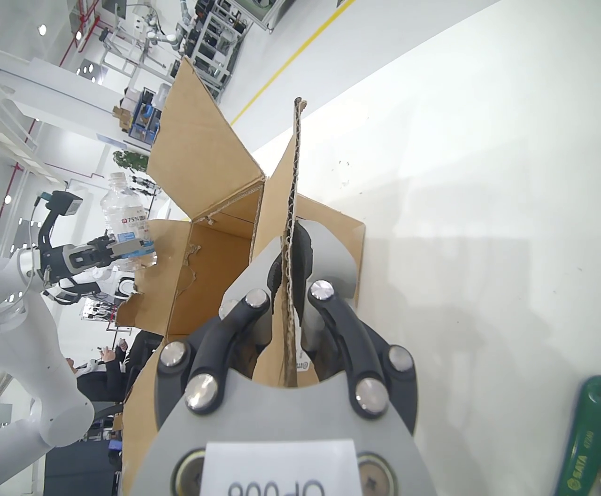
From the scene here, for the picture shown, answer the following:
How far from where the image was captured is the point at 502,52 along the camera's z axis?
0.685 ft

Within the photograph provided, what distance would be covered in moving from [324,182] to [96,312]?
7.087 meters

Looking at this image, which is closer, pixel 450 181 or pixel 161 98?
pixel 450 181

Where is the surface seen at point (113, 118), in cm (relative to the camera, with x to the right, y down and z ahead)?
(-441.1, -286.6, 525.7)

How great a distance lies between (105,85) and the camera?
5130 millimetres

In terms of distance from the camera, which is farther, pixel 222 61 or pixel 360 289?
pixel 222 61

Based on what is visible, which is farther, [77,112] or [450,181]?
[77,112]

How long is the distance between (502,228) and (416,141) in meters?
0.143

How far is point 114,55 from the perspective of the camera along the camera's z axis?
14.535ft

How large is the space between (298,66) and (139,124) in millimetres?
5149

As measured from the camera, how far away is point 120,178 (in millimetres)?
397

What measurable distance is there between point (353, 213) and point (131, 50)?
6510mm

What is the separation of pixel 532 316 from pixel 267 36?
13.532ft

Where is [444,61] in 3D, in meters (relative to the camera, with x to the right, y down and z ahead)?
(0.187, -0.216, 0.262)

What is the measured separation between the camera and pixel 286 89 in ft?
7.068

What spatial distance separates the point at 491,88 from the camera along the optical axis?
0.700ft

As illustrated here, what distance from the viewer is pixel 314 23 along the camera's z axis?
6.666 ft

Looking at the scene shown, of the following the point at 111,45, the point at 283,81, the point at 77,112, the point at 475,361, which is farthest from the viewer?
the point at 77,112

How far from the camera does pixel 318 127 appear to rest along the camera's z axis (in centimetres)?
45.3

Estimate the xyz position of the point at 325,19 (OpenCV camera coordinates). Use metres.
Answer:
(0.269, -1.899, 1.887)

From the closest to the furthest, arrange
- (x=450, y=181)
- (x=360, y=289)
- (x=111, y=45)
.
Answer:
1. (x=450, y=181)
2. (x=360, y=289)
3. (x=111, y=45)

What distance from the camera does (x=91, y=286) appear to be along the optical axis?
1716 mm

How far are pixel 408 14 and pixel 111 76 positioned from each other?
6824 mm
